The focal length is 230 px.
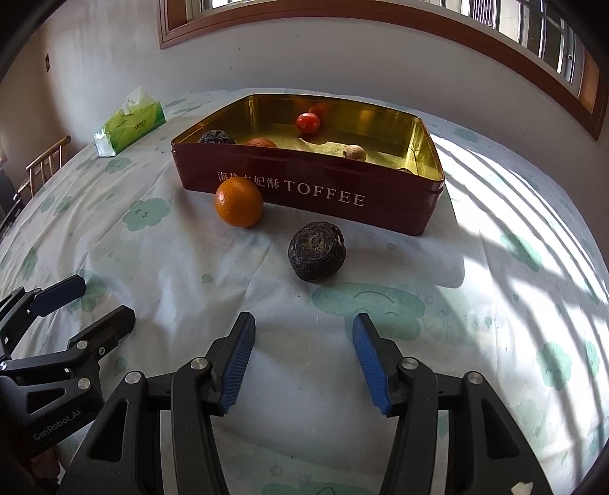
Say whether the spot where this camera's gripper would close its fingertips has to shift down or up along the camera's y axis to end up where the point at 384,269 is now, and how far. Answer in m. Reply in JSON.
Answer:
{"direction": "up", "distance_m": 0.029}

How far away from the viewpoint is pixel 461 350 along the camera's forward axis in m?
0.112

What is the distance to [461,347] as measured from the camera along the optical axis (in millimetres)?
112

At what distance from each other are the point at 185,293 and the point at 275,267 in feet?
0.202

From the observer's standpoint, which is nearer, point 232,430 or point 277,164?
point 232,430

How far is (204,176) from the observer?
18.7 centimetres

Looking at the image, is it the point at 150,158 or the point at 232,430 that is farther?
the point at 150,158

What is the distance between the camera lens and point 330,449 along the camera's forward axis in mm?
84

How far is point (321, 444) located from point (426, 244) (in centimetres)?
15.4

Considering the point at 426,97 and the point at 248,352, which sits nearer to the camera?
the point at 248,352

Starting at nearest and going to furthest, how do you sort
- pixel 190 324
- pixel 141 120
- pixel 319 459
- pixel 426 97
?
1. pixel 319 459
2. pixel 190 324
3. pixel 141 120
4. pixel 426 97

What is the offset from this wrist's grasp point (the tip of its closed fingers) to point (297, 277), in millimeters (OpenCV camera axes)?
(-4, -25, 16)

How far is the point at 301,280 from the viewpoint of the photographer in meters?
0.144

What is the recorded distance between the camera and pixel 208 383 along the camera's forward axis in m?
0.068

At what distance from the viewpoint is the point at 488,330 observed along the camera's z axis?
0.117m

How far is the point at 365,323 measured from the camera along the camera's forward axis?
0.348 ft

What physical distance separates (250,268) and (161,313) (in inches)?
2.62

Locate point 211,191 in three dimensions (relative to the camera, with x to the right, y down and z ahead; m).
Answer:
(-0.085, -0.061, 0.198)

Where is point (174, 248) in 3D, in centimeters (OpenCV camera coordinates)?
(-9.8, -0.7, 15.8)

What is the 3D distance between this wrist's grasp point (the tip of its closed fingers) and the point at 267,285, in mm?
32

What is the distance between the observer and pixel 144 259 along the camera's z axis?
0.497ft

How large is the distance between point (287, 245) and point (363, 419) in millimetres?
119

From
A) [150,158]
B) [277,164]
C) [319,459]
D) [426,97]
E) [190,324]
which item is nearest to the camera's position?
[319,459]

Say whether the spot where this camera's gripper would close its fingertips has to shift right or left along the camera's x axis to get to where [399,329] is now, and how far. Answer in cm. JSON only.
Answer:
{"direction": "right", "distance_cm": 5.5}

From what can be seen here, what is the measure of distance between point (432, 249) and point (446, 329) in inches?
2.55

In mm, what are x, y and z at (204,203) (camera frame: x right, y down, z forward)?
(-87, -48, 191)

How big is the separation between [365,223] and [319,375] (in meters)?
0.116
